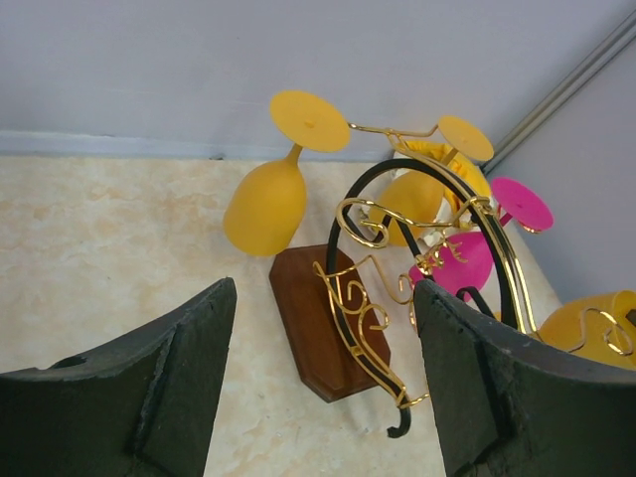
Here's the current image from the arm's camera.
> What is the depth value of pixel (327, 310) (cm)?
Around 52.5cm
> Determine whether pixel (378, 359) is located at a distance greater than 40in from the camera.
Nope
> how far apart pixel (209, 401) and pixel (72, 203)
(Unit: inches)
Around 18.8in
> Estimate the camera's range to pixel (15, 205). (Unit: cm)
Around 46.0cm
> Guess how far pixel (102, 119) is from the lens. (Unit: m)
Around 0.527m
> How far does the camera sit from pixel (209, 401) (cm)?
Around 11.6cm
